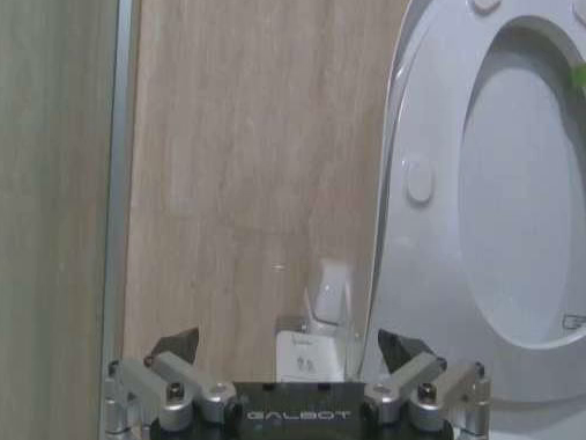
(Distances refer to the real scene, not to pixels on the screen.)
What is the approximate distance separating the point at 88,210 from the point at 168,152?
0.17m

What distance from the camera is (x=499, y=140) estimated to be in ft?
1.69

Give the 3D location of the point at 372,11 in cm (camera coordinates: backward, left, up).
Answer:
(-74.6, -15.5, 30.9)

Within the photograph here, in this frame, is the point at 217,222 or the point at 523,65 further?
the point at 217,222

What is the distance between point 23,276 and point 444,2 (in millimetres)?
625

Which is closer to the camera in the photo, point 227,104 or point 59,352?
point 59,352

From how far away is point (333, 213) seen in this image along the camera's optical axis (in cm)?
79.3

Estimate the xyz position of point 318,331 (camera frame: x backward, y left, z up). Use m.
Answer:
(-0.595, -0.038, -0.132)

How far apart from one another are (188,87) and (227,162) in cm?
13.5

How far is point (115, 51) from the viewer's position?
69.4 cm

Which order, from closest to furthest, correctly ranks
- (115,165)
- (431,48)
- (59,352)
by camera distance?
(431,48), (59,352), (115,165)

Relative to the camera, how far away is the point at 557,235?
0.52 metres

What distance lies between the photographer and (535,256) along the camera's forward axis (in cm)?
51.4

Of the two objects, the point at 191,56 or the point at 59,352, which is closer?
the point at 59,352

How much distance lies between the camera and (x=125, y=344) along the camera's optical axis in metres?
0.77

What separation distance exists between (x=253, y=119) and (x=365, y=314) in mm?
424

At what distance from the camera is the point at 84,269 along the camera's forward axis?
2.246ft

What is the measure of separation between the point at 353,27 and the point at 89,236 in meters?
0.59

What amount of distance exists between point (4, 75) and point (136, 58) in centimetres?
33.6

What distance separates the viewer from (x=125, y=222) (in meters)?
0.76

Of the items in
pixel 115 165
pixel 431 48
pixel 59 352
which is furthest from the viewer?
pixel 115 165

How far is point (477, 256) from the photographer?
0.51 metres

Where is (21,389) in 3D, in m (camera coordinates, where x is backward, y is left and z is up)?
(-0.534, 0.403, -0.188)
